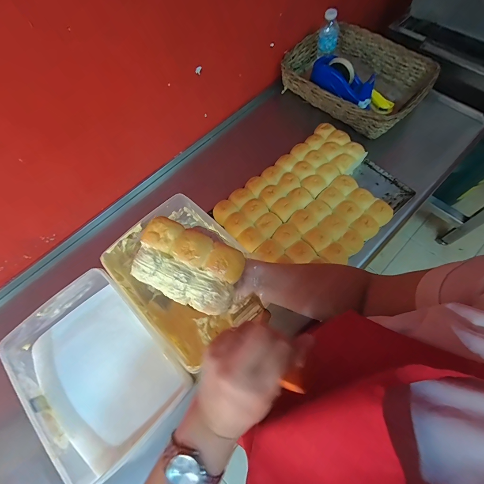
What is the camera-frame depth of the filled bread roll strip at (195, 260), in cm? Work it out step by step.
Edge pixels: (133, 261), (235, 303)
Real span parallel to the image plane ≈ 16.5 cm
Apparent span = √((235 − 133)² + (303 − 261)²) = 110 px
Focal length ≈ 270 px
Distance = focal length × real span / apparent span = 270 × 16.5 / 110 = 40.5 cm
